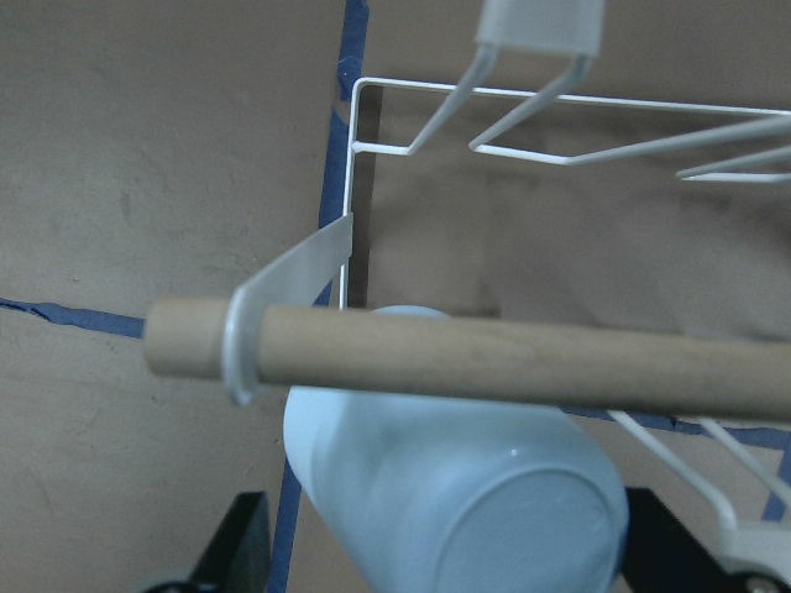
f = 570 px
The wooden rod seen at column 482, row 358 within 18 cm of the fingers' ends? yep
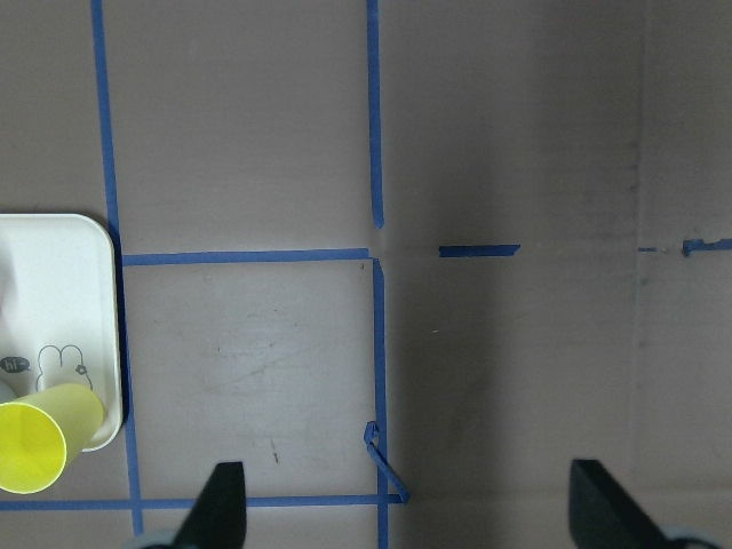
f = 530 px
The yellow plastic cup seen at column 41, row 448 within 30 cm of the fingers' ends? nope
